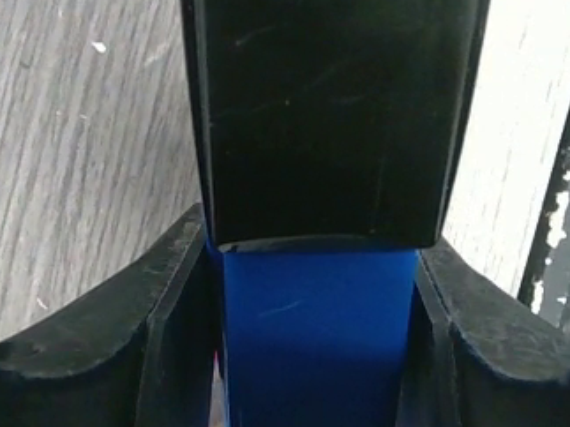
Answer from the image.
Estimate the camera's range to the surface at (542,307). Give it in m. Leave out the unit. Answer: 0.194
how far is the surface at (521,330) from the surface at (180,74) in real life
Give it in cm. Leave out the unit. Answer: 12.5
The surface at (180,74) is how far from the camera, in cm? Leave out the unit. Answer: 18.3
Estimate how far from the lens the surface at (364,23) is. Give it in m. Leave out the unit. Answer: 0.064
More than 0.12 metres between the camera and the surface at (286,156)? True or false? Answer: False.
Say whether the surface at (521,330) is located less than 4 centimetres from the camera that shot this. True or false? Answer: False.
